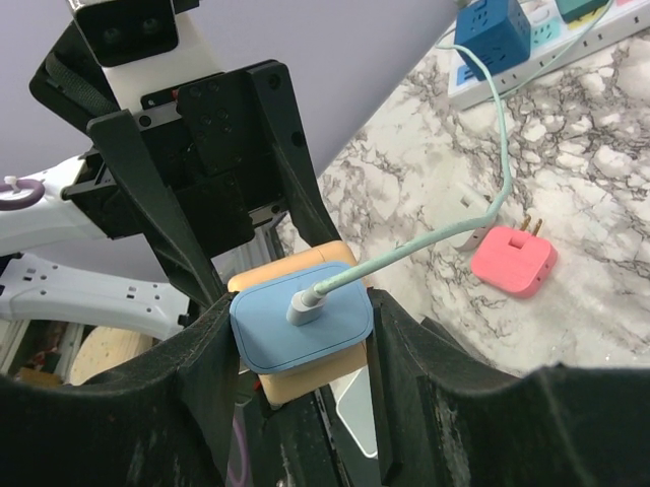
Compared with the point at (289, 260), the point at (630, 233) is farther from the lens by 14 centimeters.
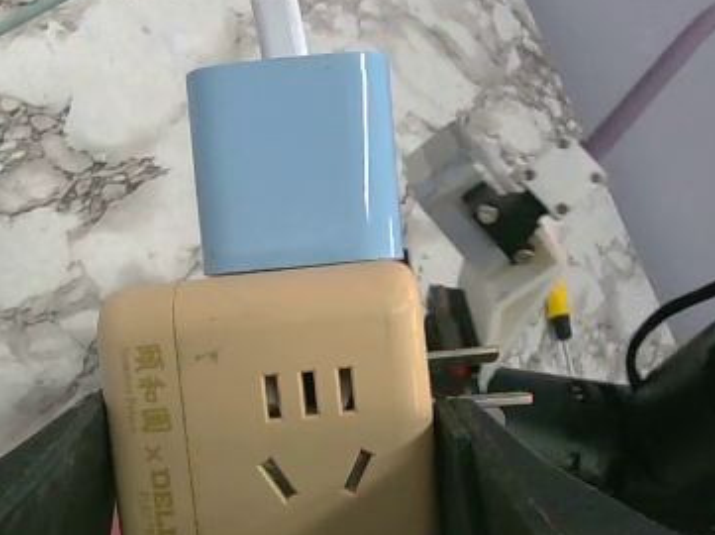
Compared with the point at (177, 145), the point at (315, 16) is farther from the lens by 13 centimeters.
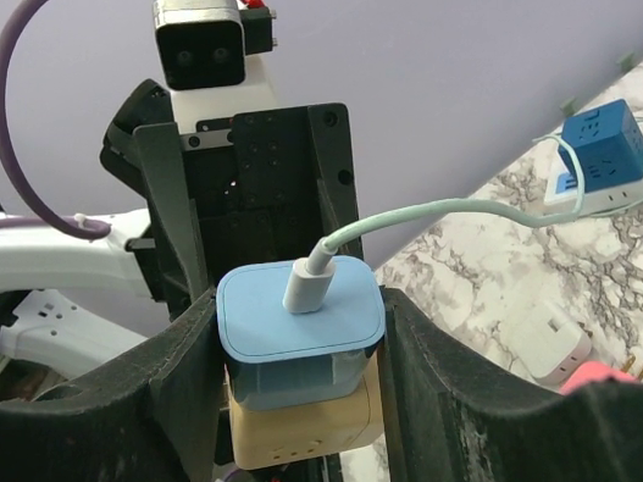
Compared with the point at (32, 250), the point at (53, 68) is farther from the lens by 22 centimeters.
